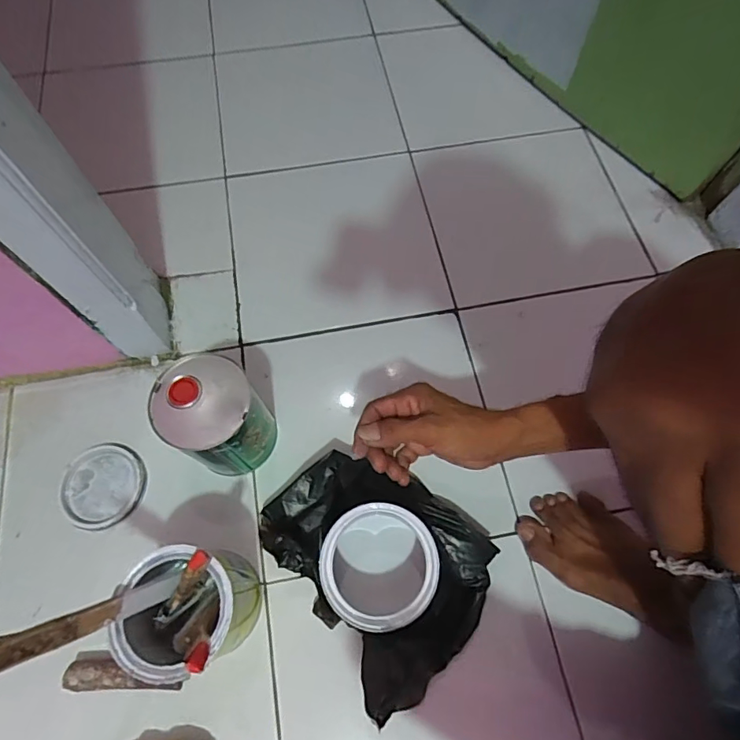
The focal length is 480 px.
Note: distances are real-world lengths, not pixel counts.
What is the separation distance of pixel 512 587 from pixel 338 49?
0.938 m

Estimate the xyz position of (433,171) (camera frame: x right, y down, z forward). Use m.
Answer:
(0.099, -0.310, 0.743)

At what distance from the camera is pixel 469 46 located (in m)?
0.857

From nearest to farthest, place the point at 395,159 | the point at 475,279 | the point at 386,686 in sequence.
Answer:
1. the point at 386,686
2. the point at 395,159
3. the point at 475,279

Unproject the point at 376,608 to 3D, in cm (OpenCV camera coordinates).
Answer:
(0.7, 23.4, 46.6)

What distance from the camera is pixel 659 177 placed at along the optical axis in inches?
28.34

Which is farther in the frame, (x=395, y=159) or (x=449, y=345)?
(x=395, y=159)

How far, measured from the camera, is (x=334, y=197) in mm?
748

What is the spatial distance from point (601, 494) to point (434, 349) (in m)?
0.267

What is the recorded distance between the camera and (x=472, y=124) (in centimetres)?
94.3

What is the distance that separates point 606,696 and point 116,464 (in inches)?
23.54

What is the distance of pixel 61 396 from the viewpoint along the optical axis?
0.603m

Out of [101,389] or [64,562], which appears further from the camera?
[101,389]

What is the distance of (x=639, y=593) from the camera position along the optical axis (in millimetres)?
480

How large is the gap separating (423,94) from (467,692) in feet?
3.404

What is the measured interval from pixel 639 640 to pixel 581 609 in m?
0.060

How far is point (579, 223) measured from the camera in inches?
29.56

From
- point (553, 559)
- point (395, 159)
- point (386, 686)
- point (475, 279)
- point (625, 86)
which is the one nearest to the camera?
point (386, 686)

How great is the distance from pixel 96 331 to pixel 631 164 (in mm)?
795

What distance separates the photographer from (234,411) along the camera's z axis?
0.461 metres

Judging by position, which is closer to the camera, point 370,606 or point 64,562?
point 370,606

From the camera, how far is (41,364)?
1.958ft

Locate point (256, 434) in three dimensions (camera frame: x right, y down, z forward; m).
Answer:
(-0.122, 0.070, 0.511)
